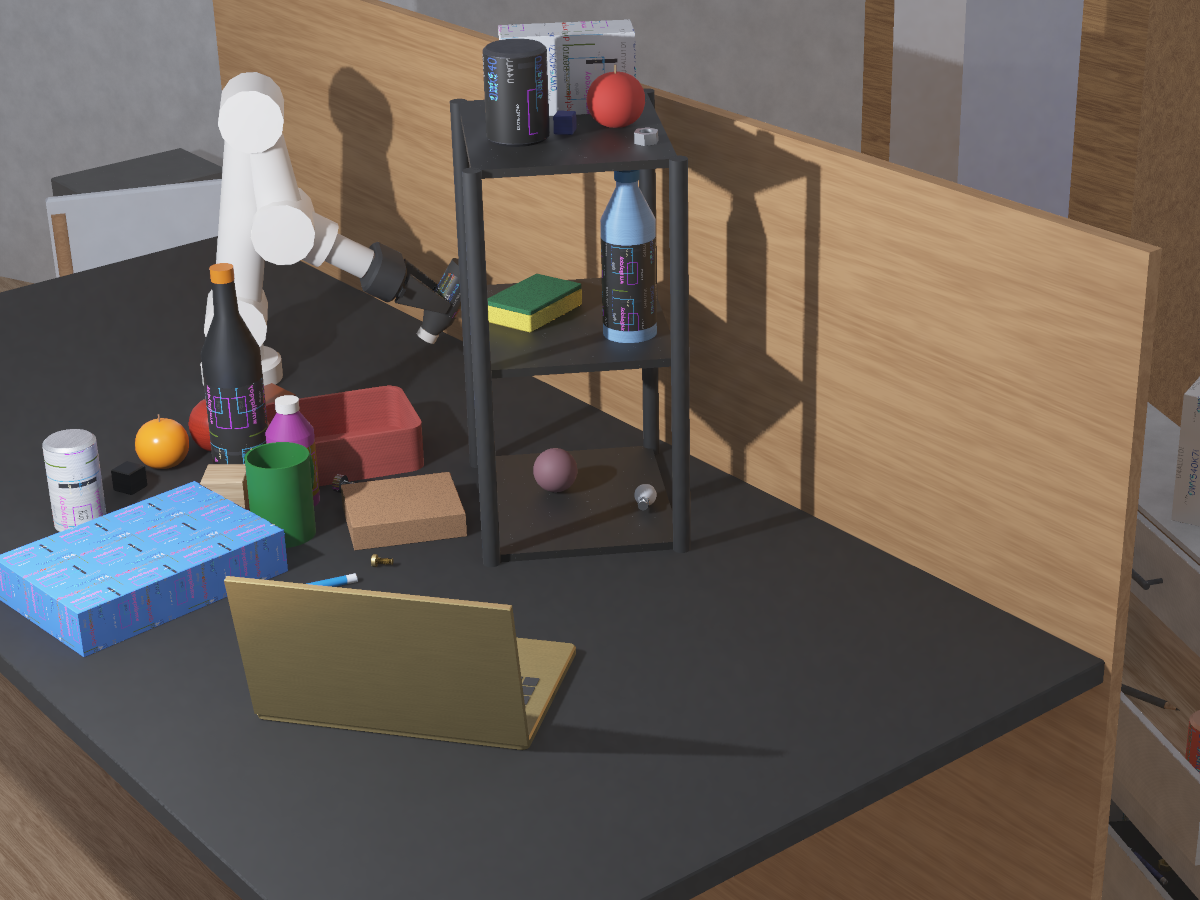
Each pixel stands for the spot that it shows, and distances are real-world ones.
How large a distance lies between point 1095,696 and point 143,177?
3279mm

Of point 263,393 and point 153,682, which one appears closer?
point 153,682

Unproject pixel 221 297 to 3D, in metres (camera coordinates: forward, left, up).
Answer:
(2.729, 0.479, 0.193)

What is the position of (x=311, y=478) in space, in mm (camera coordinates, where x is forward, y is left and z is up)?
(2748, 368, -36)

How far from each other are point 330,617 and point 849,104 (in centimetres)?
276.0

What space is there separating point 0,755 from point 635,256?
197.5cm

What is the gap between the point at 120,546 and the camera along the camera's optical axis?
2569mm

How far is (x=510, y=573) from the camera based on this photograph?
8.549ft

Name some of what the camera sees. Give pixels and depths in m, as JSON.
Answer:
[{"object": "cube", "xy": [564, 122], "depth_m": 2.523}]

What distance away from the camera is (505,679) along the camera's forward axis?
219.7 cm

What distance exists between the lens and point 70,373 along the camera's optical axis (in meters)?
3.198

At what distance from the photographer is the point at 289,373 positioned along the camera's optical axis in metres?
3.178

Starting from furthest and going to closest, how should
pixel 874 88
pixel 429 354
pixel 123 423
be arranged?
pixel 874 88
pixel 429 354
pixel 123 423

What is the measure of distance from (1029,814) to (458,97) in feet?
4.241

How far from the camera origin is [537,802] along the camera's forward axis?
217.0 centimetres

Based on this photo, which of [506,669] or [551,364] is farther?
[551,364]

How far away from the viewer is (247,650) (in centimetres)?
226.1

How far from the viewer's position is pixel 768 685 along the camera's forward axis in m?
2.360
